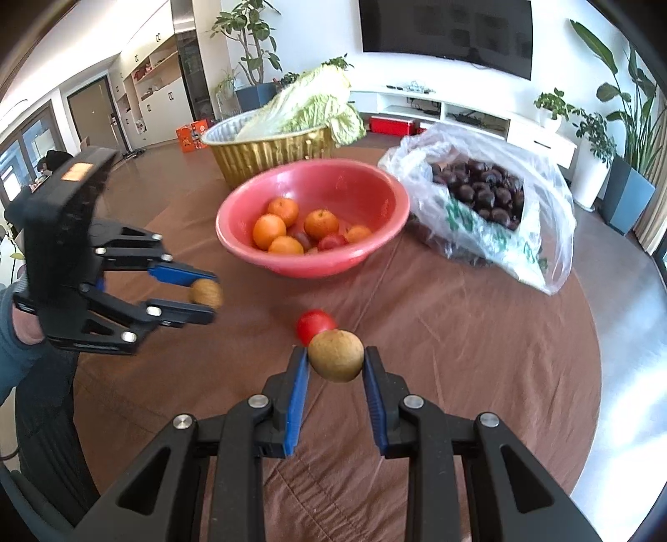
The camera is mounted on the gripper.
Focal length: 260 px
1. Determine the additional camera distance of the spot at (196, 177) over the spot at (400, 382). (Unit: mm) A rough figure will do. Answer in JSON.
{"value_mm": 1614}
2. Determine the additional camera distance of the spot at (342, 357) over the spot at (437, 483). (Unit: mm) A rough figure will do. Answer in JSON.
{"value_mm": 64}
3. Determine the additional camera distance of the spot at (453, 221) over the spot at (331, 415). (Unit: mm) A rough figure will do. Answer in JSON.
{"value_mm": 49}
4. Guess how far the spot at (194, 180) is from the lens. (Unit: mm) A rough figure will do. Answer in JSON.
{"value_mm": 1663}
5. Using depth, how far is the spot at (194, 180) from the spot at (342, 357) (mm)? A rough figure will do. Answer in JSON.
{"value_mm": 2103}
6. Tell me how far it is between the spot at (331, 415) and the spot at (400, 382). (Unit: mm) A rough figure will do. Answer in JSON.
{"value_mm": 97}
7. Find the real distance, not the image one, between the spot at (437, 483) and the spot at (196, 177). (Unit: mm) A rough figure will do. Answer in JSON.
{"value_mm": 2223}
